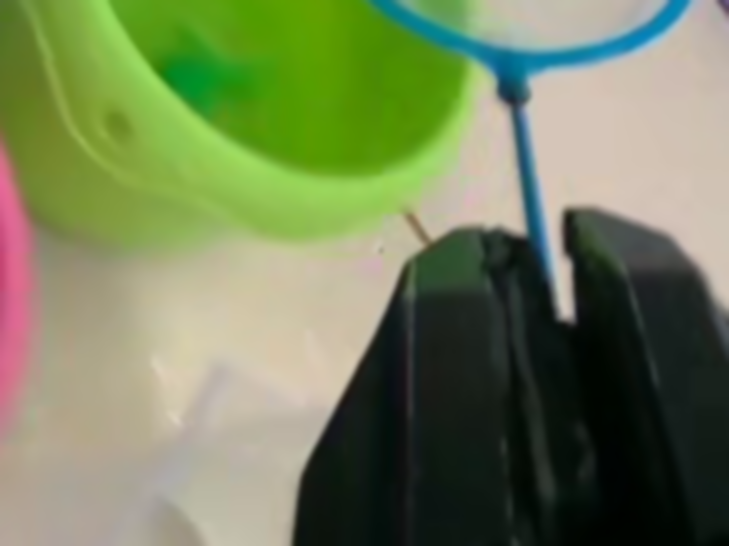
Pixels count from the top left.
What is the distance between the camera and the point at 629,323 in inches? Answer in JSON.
{"result_in": 2.6}
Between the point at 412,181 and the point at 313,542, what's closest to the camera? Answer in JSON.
{"result": "point at 313,542"}
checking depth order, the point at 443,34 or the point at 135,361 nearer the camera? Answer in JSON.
{"result": "point at 443,34"}
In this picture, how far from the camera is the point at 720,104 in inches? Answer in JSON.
{"result_in": 18.4}
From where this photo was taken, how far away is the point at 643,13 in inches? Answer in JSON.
{"result_in": 7.0}
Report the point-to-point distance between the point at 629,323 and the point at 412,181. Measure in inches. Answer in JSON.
{"result_in": 5.4}
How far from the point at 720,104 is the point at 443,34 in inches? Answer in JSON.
{"result_in": 13.5}
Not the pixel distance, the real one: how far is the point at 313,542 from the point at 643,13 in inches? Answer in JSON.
{"result_in": 5.8}
